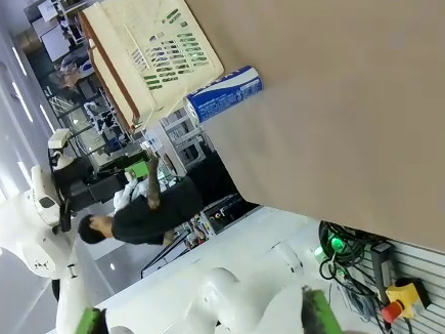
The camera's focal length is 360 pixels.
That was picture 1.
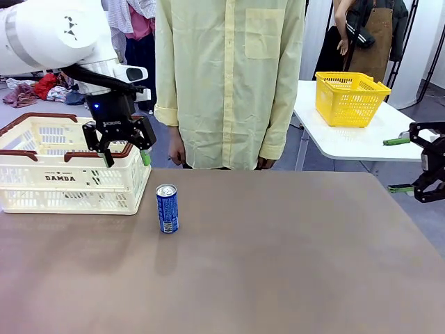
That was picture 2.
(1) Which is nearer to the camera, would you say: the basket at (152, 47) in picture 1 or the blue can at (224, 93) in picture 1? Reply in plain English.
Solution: The blue can, by the look of it.
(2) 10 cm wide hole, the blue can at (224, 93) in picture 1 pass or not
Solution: yes
